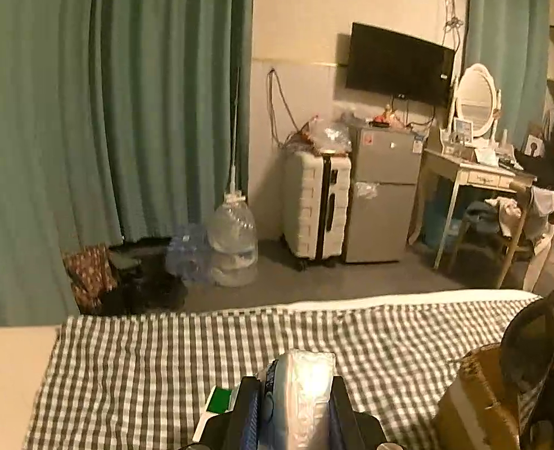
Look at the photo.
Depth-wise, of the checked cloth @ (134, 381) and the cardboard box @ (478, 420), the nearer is the cardboard box.
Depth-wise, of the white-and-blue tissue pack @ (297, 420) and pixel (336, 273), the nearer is the white-and-blue tissue pack @ (297, 420).
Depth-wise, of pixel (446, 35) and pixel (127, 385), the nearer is pixel (127, 385).
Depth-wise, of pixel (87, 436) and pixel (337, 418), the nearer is pixel (337, 418).
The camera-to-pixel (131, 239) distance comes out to 2143mm.
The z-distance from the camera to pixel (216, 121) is 2009mm.
